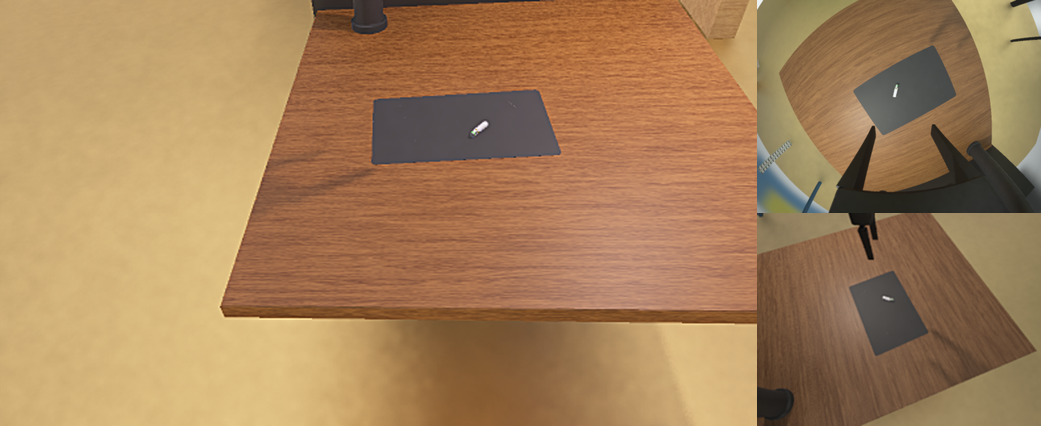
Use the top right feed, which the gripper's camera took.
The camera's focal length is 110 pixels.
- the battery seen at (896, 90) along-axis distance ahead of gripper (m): 0.25
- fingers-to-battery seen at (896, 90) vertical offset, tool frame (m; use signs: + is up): +0.01
